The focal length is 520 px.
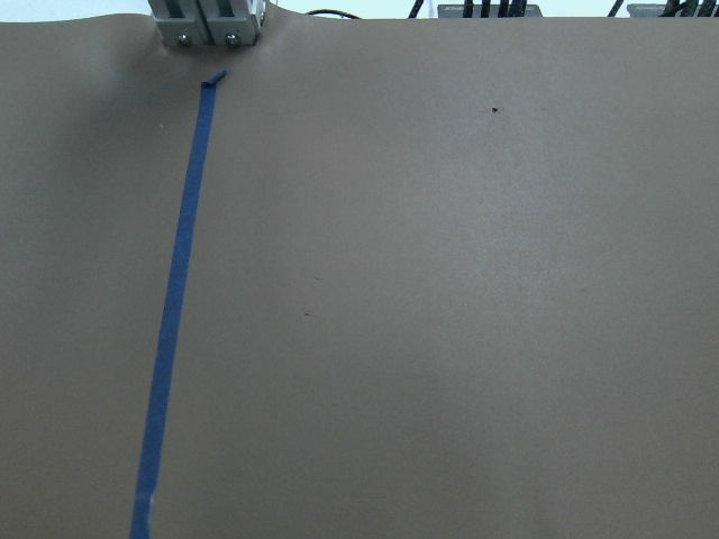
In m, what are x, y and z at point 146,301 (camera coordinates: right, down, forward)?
(-0.119, 0.019, 0.289)

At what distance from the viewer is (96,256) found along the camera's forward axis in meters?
0.300

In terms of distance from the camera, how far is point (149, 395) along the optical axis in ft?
0.883

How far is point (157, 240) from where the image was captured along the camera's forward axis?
303 mm

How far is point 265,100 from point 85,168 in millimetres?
120

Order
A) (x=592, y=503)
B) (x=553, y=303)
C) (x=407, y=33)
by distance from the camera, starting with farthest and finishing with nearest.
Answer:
(x=407, y=33), (x=553, y=303), (x=592, y=503)

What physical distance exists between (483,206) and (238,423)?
18.2 cm

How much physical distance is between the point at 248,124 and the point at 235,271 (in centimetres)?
10.2

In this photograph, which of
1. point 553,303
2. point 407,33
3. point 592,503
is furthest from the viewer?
point 407,33

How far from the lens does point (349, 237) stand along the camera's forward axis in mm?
301

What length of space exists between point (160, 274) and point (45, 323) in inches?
2.60

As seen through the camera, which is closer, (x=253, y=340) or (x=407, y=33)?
(x=253, y=340)

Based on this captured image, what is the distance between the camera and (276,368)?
10.75 inches

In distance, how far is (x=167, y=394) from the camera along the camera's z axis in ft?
0.884

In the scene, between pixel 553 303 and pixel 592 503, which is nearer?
pixel 592 503

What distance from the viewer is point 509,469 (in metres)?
0.251

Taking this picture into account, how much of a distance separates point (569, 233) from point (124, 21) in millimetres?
333

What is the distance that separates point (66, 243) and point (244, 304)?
0.376 feet

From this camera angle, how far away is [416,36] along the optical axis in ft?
1.171

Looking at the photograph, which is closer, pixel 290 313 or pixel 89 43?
pixel 290 313

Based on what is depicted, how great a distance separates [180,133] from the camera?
33.2 cm

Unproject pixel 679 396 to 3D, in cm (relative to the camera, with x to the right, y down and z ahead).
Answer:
(16.1, 6.5, 26.1)

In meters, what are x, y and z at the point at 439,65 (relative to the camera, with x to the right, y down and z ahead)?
(0.053, -0.135, 0.346)
